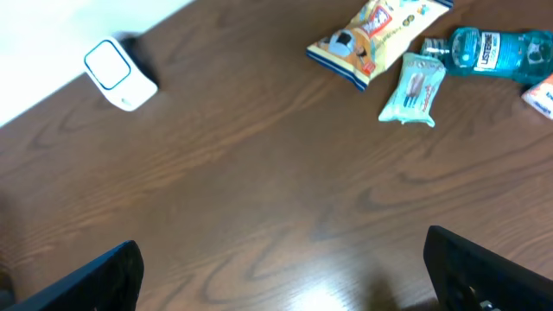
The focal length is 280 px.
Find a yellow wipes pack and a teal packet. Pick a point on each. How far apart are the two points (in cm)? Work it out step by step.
Yellow wipes pack: at (361, 50), depth ≈ 44.6 cm
Teal packet: at (408, 107), depth ≈ 44.2 cm
Difference across the image ≈ 11.7 cm
Depth difference = 44.6 − 44.2 = 0.4 cm
Distance = √(difference across the image² + depth difference²) = √(11.7² + 0.4²) = 11.7 cm
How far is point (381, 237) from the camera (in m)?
0.453
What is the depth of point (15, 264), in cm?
62.4
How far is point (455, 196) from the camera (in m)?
0.437
